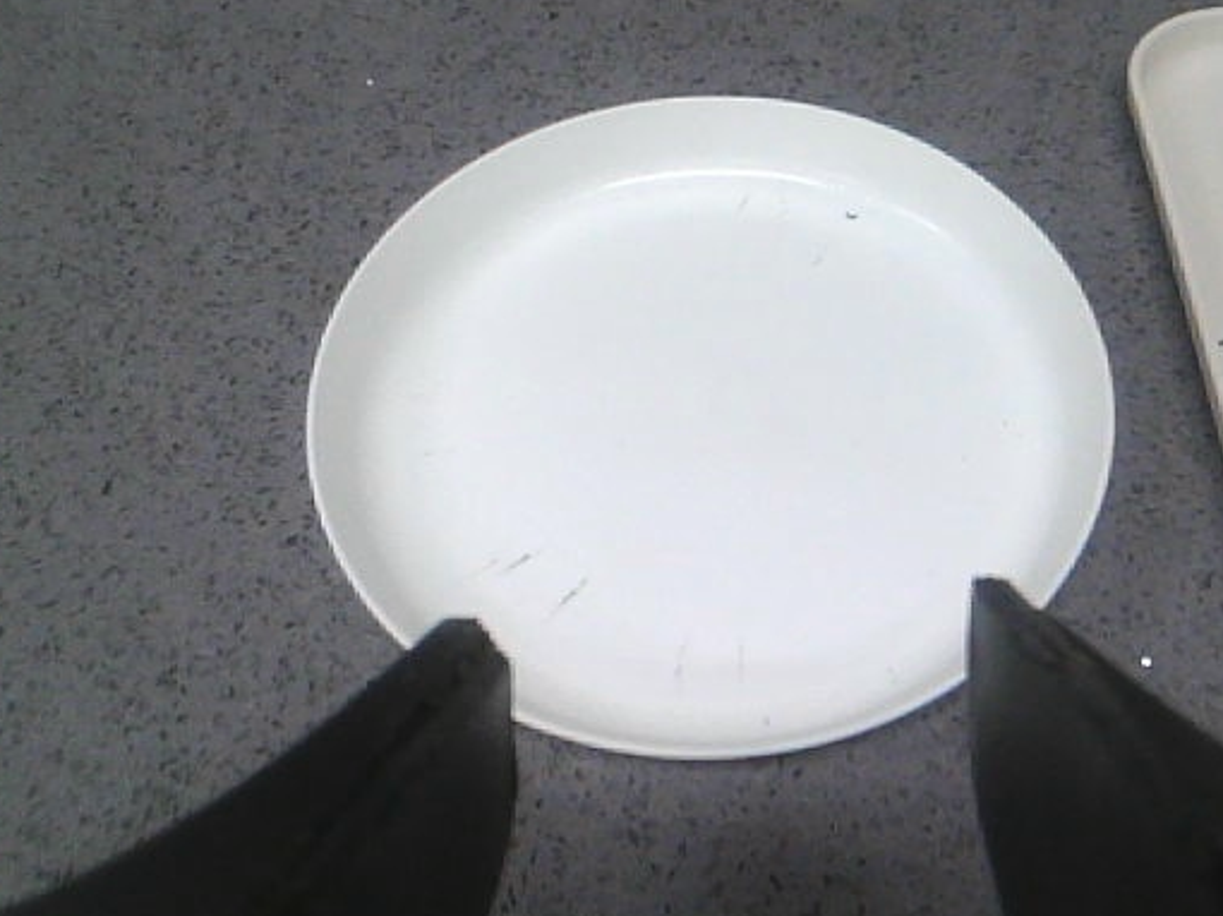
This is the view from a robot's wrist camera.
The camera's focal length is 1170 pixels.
Operator: What's the minimum gripper opening that fits around the white plate at (691, 399), in cm? Digits only.
Robot: 18.1
Operator: What's the z-distance of the white plate at (691, 399) from the camera, in cm? Digits only.
Robot: 29.3
